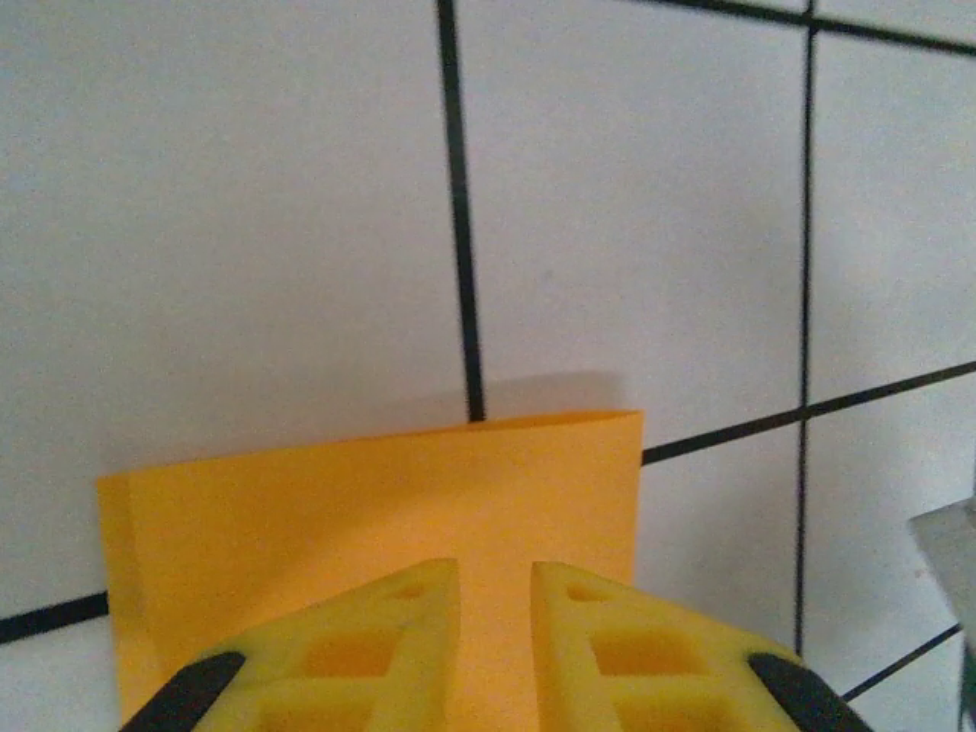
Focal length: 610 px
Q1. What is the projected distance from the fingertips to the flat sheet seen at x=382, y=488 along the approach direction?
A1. approx. 19 millimeters

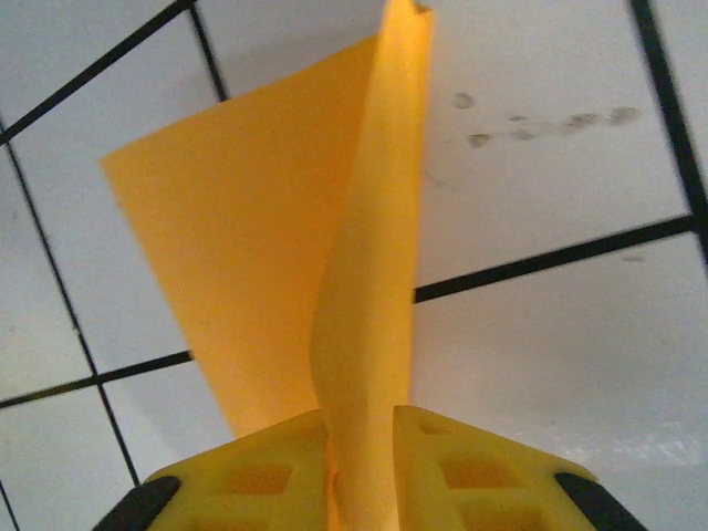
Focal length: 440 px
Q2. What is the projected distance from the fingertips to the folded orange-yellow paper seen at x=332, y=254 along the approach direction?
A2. approx. 36 millimeters

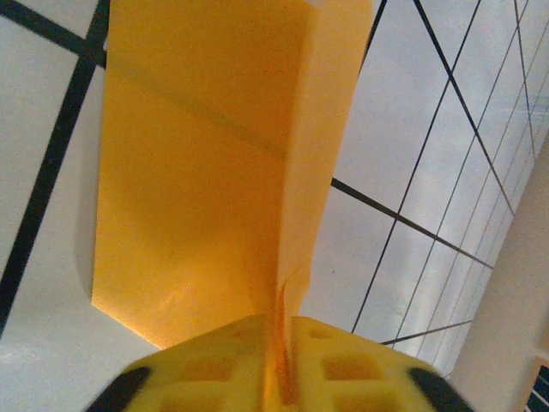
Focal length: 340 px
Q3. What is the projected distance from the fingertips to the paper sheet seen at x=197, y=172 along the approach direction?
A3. approx. 27 millimeters

